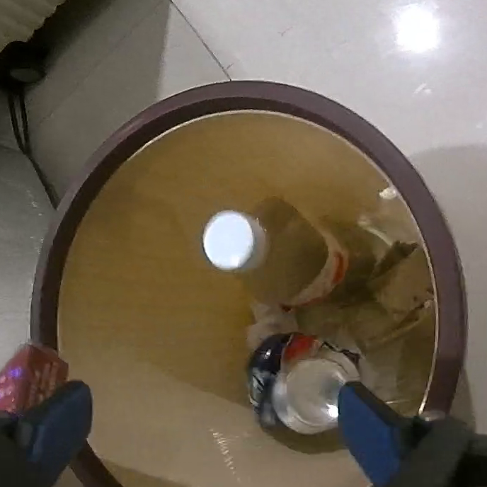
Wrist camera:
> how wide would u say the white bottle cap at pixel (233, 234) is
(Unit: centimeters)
3.4 cm
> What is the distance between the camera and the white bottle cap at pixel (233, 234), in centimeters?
28.7 cm
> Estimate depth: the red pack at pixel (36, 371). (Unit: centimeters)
22.5 cm
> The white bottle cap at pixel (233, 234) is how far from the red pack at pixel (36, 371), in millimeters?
127 mm
